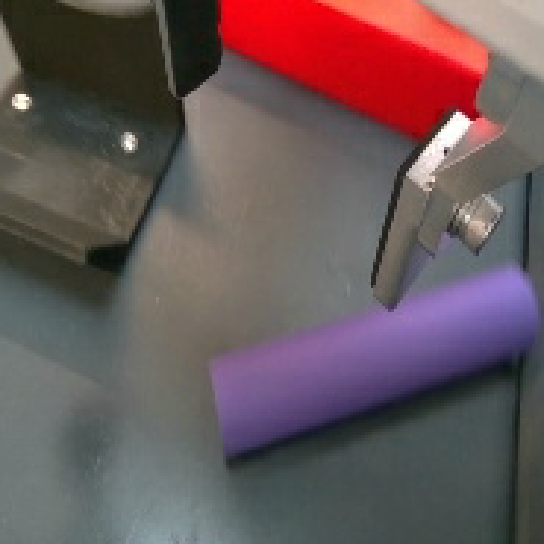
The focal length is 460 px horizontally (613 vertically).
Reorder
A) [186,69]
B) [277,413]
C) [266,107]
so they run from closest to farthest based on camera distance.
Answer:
[186,69], [277,413], [266,107]

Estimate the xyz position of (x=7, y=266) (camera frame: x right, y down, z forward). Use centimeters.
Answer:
(-14.3, -0.2, 24.4)

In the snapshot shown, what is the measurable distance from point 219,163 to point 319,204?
0.064 metres

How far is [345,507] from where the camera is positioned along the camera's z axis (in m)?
0.202

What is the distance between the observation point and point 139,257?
249 millimetres

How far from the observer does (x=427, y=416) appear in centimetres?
22.0

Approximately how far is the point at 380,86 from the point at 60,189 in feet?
0.643

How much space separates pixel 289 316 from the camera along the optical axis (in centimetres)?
23.9

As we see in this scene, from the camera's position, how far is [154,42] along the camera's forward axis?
24.6 centimetres

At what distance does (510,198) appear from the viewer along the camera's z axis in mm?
275

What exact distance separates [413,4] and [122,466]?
247 mm

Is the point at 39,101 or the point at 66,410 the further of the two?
the point at 39,101

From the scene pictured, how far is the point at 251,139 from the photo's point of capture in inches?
11.31

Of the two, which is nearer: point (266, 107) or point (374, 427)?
point (374, 427)

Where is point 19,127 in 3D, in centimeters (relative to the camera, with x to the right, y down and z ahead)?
(-15.6, -6.7, 27.5)

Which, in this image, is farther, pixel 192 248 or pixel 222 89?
pixel 222 89

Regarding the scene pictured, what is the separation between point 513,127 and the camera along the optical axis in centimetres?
9.1

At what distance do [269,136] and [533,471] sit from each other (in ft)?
0.635

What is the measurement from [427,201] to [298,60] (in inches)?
8.29

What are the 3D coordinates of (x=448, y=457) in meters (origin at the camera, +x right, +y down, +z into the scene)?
(0.080, 0.063, 0.212)

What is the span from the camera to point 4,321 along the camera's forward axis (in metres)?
0.231

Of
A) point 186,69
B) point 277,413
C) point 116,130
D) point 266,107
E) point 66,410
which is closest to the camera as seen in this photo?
point 186,69

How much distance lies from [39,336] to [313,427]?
0.459 ft
